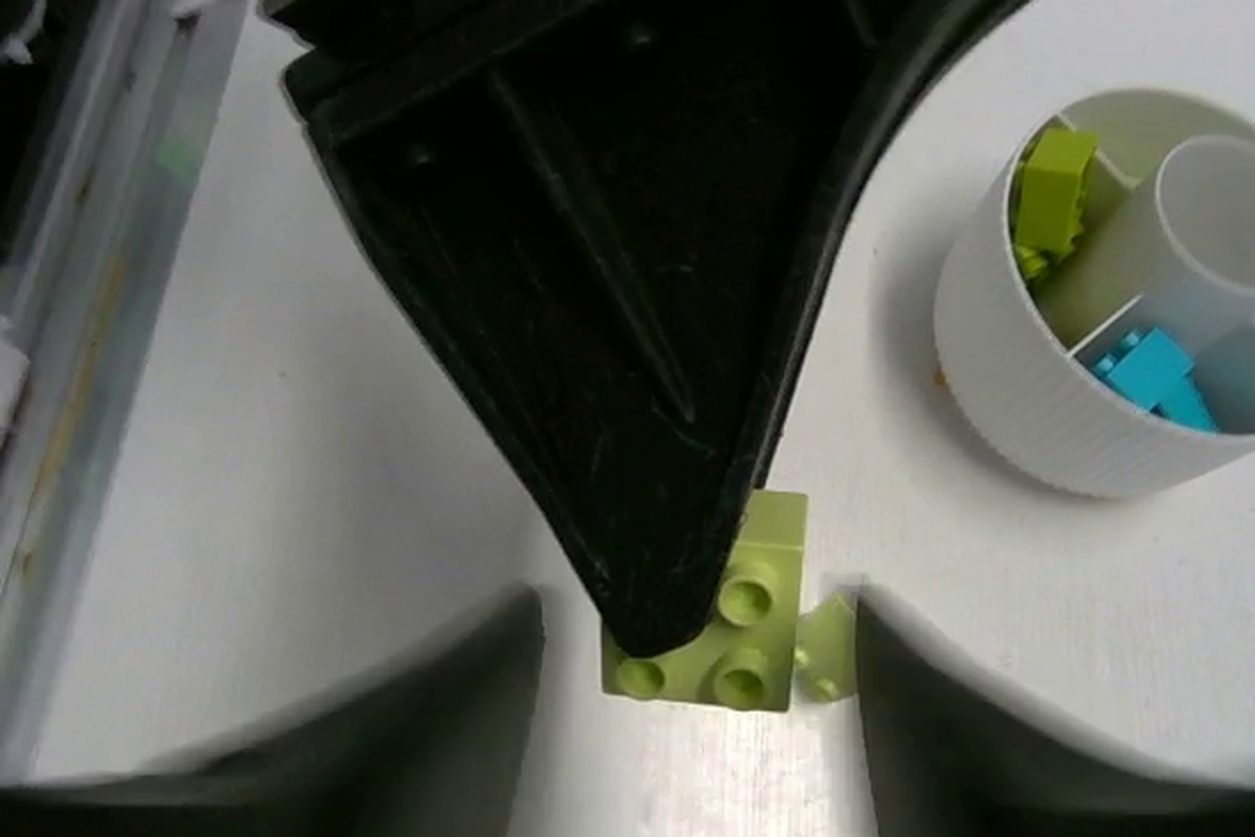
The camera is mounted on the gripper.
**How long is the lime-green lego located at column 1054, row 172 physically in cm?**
~4.4 cm

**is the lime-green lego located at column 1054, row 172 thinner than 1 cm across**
no

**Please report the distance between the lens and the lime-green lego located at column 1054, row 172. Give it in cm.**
~32.1 cm

